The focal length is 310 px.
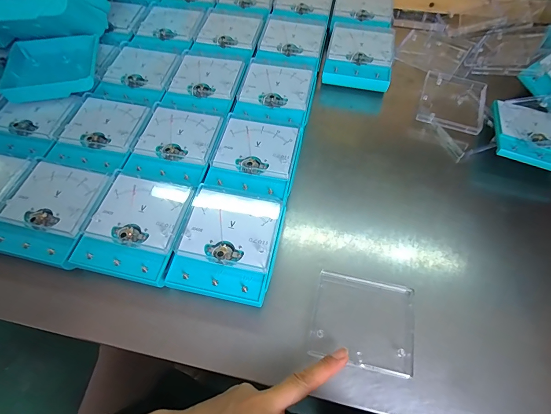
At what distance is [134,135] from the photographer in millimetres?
393

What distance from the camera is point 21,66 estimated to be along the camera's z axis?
0.44 meters

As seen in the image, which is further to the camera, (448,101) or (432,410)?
(448,101)

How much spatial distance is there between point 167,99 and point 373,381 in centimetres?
42.2

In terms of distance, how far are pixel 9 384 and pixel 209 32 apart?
1216mm

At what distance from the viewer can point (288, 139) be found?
0.39 meters

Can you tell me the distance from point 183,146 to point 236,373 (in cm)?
26.2

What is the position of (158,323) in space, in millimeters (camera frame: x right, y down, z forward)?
(-120, 119, 322)

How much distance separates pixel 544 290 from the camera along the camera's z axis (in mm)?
334

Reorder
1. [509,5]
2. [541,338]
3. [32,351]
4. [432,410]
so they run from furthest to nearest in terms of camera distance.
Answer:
[32,351] → [509,5] → [541,338] → [432,410]

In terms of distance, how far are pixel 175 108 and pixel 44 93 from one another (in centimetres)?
18.0

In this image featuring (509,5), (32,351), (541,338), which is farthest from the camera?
(32,351)

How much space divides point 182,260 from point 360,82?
0.35 m

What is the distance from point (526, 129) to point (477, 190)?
0.330 feet

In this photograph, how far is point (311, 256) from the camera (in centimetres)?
35.1

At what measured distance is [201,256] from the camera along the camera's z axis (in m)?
0.32

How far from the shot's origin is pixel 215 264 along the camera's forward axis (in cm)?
31.4

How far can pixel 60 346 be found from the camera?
102.8cm

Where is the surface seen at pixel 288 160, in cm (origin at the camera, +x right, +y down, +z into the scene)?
(1.6, -5.7, 37.7)

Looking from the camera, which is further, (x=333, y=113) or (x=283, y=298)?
(x=333, y=113)

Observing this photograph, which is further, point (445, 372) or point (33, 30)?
point (33, 30)

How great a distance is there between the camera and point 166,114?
41.4cm

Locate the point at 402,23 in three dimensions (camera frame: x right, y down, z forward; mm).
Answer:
(208, -302, 513)
